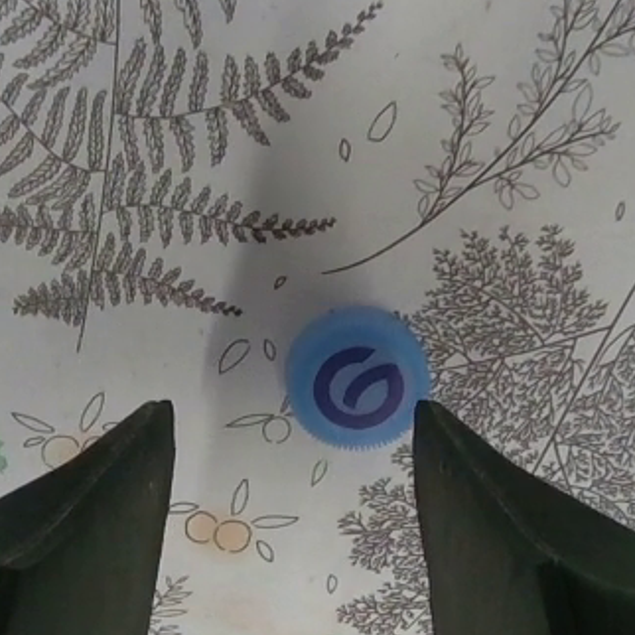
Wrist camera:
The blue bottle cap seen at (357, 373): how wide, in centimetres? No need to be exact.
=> 3 centimetres
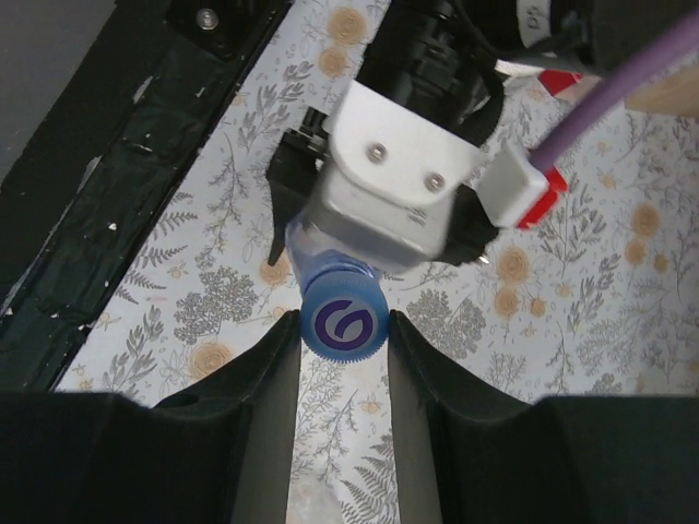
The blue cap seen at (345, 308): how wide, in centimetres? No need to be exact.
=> 3 centimetres
